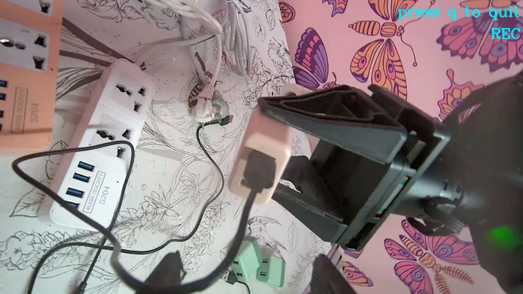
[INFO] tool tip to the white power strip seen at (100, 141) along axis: 5.4 inches
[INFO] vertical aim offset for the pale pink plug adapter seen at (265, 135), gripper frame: up: 1.1 inches
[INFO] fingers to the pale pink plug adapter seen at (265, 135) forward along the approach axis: 1.9 inches
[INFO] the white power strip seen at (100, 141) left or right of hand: left
